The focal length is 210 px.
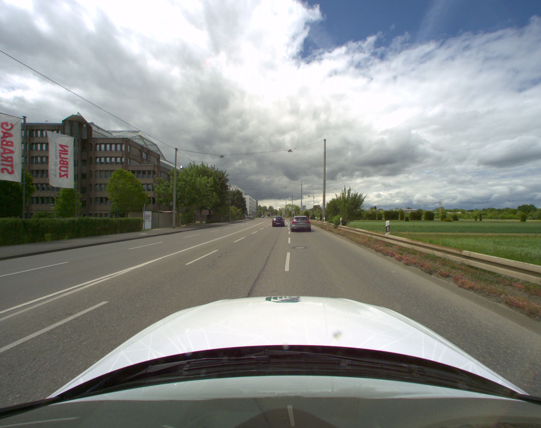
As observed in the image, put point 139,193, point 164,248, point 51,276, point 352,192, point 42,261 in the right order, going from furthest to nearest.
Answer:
1. point 139,193
2. point 352,192
3. point 164,248
4. point 42,261
5. point 51,276

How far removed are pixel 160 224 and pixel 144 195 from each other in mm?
4586

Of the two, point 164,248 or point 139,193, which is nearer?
point 164,248

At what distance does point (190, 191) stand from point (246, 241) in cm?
2179

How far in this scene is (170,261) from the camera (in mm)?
7436

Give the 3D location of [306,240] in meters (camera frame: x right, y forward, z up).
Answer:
(2.18, 12.60, -1.56)

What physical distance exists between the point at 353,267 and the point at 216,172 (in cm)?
5531

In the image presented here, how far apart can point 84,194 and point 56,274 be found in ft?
184

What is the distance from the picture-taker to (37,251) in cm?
1026

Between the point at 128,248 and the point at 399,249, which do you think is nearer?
the point at 399,249

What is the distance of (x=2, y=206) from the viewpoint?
28530 millimetres

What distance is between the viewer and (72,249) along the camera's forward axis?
11640 millimetres

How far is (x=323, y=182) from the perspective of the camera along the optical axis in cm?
2560

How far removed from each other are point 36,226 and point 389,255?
62.8 ft

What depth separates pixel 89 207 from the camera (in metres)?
50.2

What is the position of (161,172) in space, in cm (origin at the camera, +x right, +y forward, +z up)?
(-2513, 5118, 960)

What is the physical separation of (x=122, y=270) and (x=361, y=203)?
50.6 ft

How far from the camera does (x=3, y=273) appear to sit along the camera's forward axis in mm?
6631

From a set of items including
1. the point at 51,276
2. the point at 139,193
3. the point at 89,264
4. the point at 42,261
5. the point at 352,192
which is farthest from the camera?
the point at 139,193

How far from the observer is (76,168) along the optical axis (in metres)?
17.4

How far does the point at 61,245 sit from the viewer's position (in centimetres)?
1228

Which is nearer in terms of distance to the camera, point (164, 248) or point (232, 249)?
point (232, 249)

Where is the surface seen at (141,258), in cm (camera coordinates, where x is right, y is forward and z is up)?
(-477, 819, -164)
